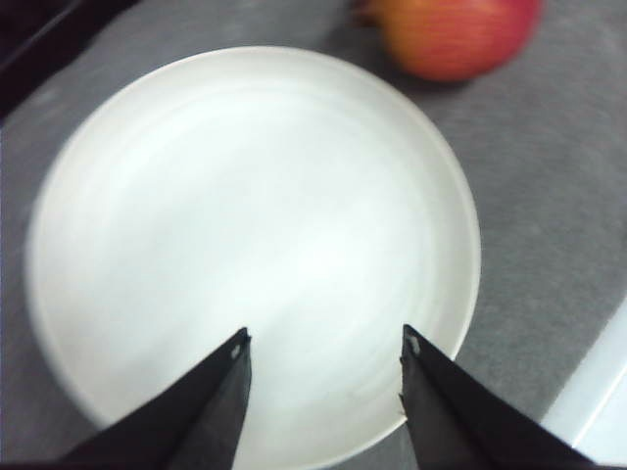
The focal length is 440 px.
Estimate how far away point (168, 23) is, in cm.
26.7
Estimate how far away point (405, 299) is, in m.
0.221
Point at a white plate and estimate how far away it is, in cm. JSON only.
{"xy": [260, 188], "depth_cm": 23.6}
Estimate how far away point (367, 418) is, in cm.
20.0
